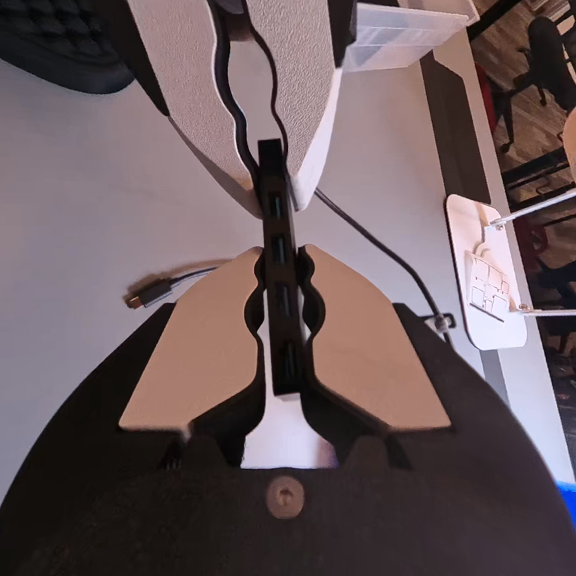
<question>Pick the farther one: the spot at (x=152, y=354) or the spot at (x=413, y=253).
(A) the spot at (x=413, y=253)
(B) the spot at (x=152, y=354)</question>
<answer>A</answer>
<question>camera distance: the spot at (x=202, y=220) less than the spot at (x=212, y=17)?
(A) Yes
(B) No</question>
<answer>B</answer>
<question>How far back from the lens is the spot at (x=418, y=222)?
(A) 42.8 centimetres
(B) 24.4 centimetres</question>
<answer>A</answer>
<question>Estimate how far from the lens the spot at (x=289, y=407) is.
(A) 27.8 centimetres
(B) 13.5 centimetres</question>
<answer>A</answer>
<question>What is the distance between the camera and the spot at (x=183, y=225)?
(A) 25.4 centimetres
(B) 12.0 centimetres</question>
<answer>A</answer>
<question>Please give distance of the spot at (x=418, y=222) from the spot at (x=212, y=17).
(A) 26.2 centimetres
(B) 38.1 centimetres</question>
<answer>B</answer>
